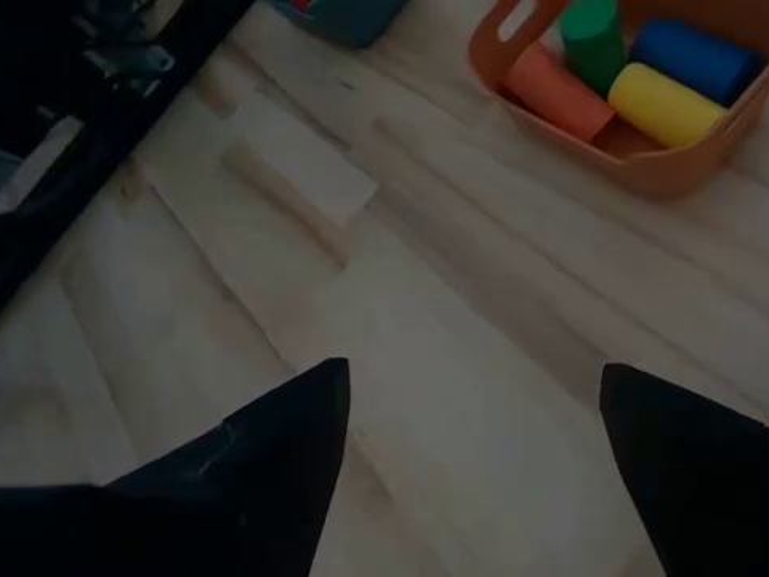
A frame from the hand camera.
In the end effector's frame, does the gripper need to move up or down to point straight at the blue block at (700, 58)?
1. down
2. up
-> 2. up
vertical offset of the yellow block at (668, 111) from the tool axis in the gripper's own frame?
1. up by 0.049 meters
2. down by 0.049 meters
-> 1. up by 0.049 meters
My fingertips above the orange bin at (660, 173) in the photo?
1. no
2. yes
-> 1. no
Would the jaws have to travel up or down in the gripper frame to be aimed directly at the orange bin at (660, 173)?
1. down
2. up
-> 2. up
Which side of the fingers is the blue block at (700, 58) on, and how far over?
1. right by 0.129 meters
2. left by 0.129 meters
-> 1. right by 0.129 meters
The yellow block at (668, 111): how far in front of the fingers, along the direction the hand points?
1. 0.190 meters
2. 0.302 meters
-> 1. 0.190 meters
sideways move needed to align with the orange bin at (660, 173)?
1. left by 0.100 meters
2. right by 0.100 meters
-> 2. right by 0.100 meters
